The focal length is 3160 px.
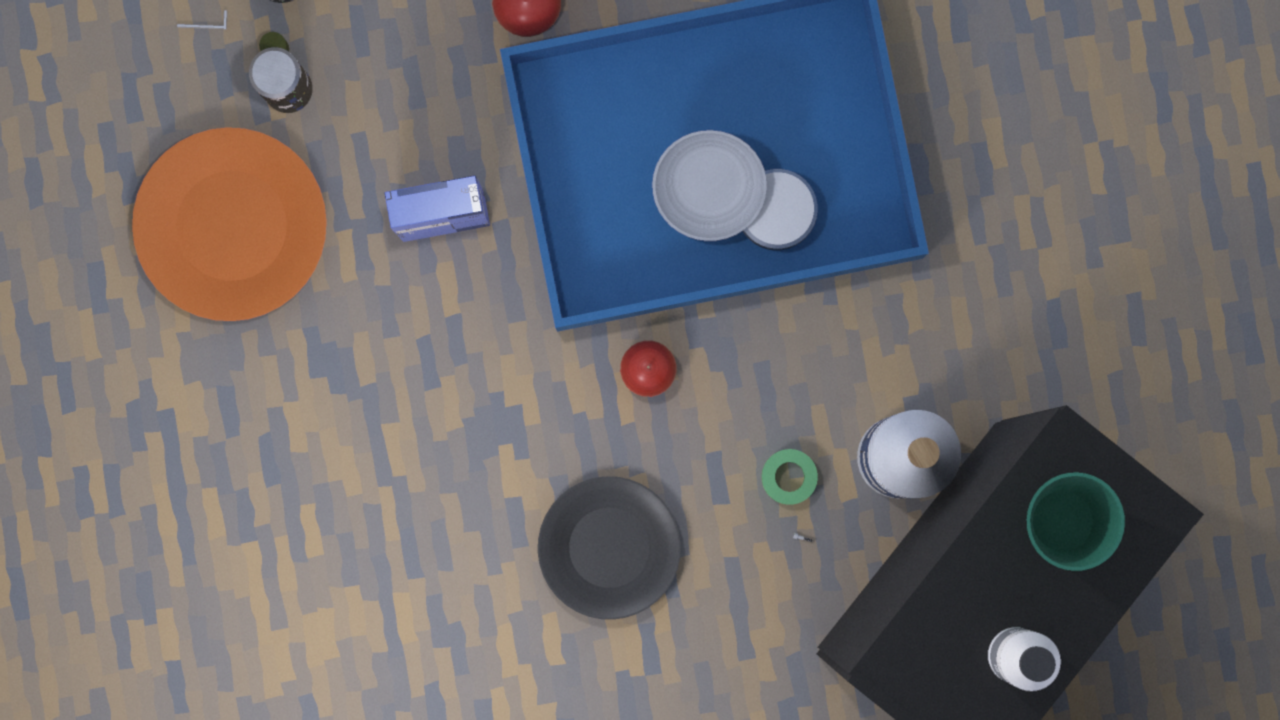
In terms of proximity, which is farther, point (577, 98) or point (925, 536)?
point (577, 98)

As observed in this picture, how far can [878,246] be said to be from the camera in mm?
3390

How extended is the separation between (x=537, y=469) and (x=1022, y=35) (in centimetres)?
70.0

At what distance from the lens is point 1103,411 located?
3385 millimetres

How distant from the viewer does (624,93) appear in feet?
11.15

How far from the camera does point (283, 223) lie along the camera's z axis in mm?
3391

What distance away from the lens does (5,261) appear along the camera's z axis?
3.39 m

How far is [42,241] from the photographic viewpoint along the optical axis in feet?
11.13

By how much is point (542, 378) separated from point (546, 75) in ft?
1.07

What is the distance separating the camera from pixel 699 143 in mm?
3334

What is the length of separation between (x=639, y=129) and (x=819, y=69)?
204mm

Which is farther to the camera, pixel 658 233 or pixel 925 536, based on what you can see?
pixel 658 233

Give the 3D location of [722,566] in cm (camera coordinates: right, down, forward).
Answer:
(8.8, 22.1, 337.8)

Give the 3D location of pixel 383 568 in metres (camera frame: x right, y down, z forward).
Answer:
(-0.274, 0.223, 3.378)

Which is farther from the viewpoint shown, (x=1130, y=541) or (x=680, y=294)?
(x=680, y=294)

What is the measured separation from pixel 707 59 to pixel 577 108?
150 millimetres

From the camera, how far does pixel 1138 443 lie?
3383 mm
